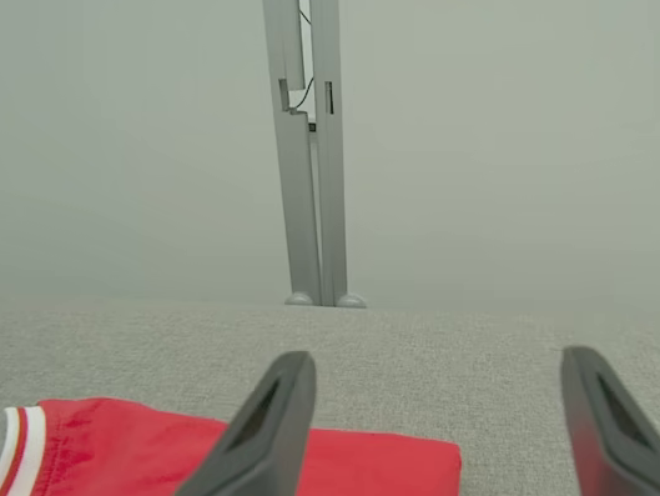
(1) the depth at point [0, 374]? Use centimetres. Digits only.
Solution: 40.5
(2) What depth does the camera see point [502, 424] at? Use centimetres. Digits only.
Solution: 33.0
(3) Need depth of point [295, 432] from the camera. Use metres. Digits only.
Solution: 0.094
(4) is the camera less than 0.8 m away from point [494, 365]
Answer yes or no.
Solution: yes
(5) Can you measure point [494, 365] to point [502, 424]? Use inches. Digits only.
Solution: 2.6
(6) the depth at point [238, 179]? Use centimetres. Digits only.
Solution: 78.4
